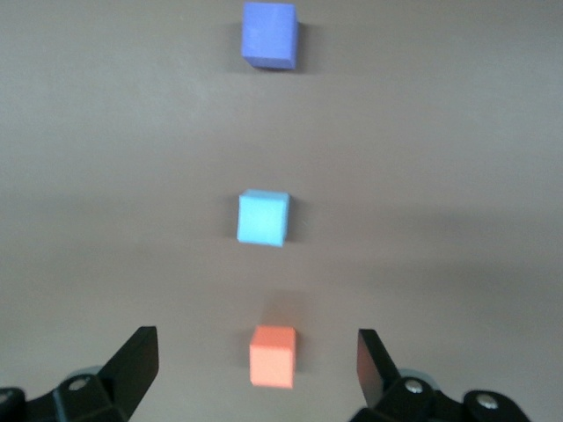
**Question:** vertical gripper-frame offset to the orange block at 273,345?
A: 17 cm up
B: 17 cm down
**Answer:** B: 17 cm down

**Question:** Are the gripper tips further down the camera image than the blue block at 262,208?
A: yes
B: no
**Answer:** A: yes

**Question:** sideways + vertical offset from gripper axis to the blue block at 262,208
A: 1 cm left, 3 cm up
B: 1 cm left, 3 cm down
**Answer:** A: 1 cm left, 3 cm up

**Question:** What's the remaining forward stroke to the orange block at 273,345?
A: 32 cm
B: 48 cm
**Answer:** A: 32 cm

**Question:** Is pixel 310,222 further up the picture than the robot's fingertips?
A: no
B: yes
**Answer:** B: yes

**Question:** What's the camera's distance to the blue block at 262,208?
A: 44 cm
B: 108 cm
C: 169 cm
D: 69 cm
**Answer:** A: 44 cm

